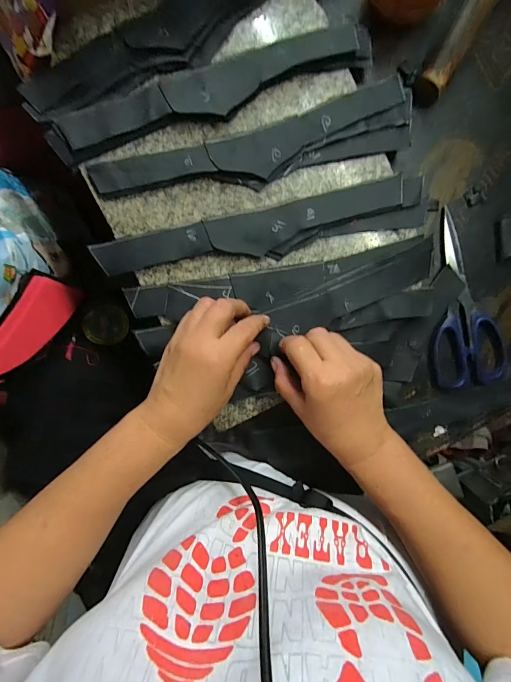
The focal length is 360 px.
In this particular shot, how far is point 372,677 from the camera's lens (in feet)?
0.572

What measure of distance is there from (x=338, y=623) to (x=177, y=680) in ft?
0.296

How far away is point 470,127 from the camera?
381 mm

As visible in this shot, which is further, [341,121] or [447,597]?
[341,121]

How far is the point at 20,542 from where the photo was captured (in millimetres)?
259

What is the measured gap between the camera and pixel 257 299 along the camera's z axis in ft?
1.166

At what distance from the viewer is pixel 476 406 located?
388 mm

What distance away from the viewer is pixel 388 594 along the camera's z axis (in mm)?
224

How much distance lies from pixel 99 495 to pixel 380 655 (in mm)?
216

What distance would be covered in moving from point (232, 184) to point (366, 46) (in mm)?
193

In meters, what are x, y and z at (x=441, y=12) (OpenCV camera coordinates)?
(0.191, -0.336, 0.371)

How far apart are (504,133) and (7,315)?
0.624 m

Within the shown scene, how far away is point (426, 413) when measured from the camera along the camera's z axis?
38.8cm

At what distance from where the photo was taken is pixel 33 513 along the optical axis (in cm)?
27.3

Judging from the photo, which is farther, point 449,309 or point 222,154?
point 449,309

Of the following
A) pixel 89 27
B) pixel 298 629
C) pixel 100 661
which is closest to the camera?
pixel 100 661

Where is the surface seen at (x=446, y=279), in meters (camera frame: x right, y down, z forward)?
(0.204, -0.065, 0.379)

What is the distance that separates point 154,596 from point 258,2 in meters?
0.489

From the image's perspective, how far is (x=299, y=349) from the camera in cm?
30.5

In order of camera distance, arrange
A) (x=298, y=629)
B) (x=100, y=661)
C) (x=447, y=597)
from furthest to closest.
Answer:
(x=447, y=597) → (x=298, y=629) → (x=100, y=661)

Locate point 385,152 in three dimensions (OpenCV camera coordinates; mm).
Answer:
(130, -188, 358)

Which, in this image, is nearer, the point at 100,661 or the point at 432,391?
the point at 100,661

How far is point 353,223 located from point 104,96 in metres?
0.259
